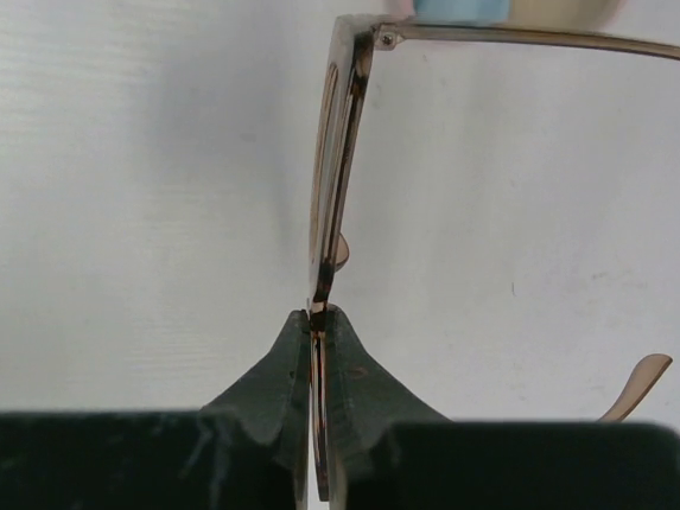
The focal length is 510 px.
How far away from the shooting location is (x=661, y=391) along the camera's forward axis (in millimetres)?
435

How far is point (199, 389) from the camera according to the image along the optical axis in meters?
0.31

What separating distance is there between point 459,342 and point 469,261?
0.194 feet

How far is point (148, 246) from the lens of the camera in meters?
0.27

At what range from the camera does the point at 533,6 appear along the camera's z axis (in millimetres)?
252

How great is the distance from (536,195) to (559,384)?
0.16 metres

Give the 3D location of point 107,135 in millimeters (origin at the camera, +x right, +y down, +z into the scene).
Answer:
(-114, -58, 242)

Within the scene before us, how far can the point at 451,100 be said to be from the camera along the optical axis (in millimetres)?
284

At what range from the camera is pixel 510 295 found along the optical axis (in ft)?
1.14

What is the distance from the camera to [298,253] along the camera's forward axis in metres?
0.29

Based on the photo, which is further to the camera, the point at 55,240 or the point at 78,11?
the point at 55,240

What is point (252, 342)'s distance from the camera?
11.99 inches

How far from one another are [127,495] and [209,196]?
24.9 cm

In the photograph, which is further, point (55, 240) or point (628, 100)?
point (628, 100)

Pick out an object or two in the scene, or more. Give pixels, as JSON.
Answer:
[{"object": "brown sunglasses", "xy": [330, 164]}]

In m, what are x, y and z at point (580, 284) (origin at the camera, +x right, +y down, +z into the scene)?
(0.165, 0.019, 0.359)

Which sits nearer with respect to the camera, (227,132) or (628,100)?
(227,132)

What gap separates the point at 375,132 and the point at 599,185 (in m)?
0.16
